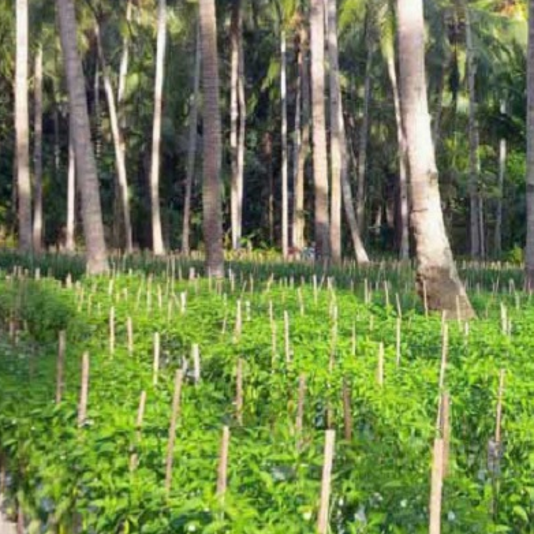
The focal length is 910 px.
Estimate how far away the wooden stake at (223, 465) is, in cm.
380.2
